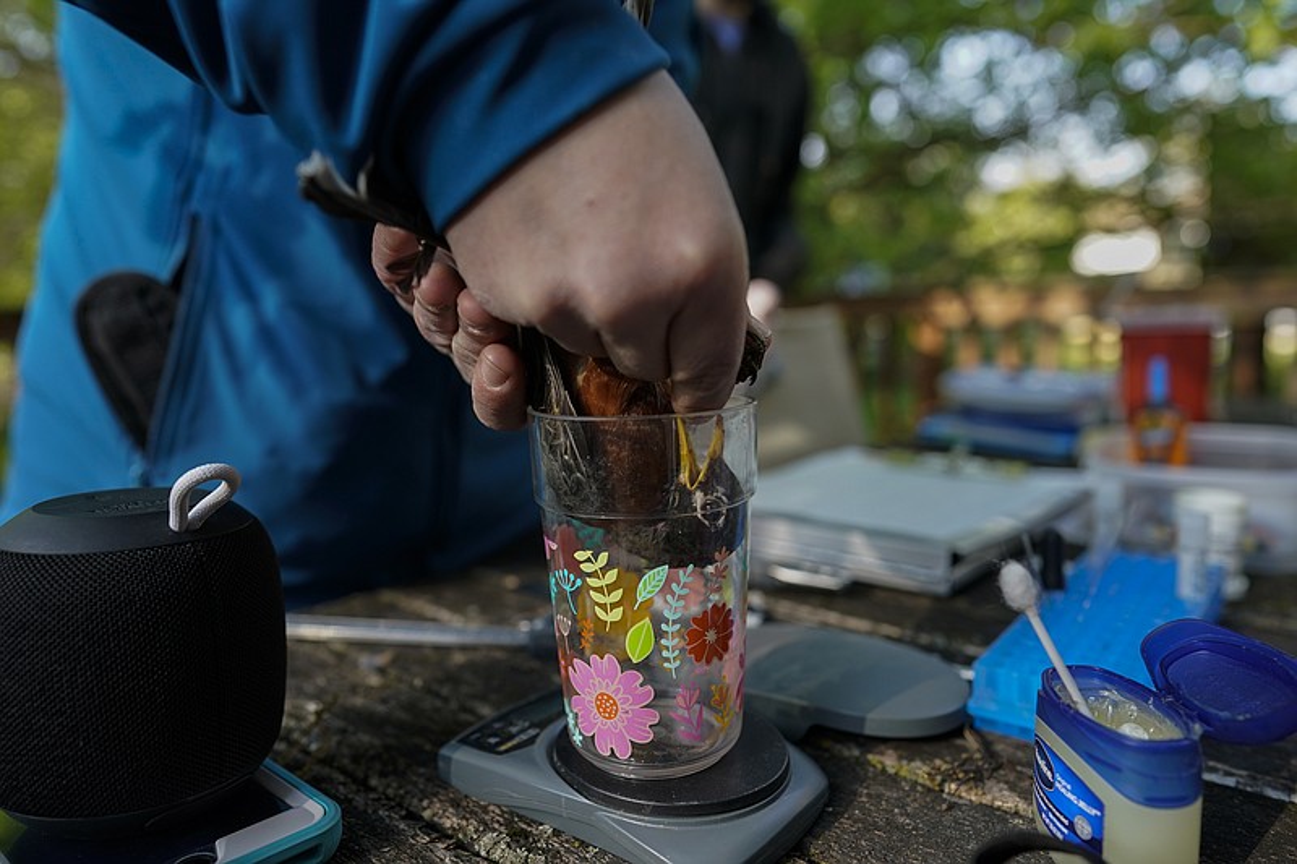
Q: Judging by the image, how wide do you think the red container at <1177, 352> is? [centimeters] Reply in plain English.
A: It measures about 11.1 centimeters.
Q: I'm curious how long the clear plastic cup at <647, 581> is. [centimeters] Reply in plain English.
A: Looks like 14.1 centimeters.
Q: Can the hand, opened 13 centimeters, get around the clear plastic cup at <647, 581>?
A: yes
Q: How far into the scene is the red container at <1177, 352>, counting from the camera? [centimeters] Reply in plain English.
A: I'd estimate 120.0 centimeters.
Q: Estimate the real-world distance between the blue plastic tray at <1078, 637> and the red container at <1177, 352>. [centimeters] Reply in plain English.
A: Straight line: 68.8 centimeters.
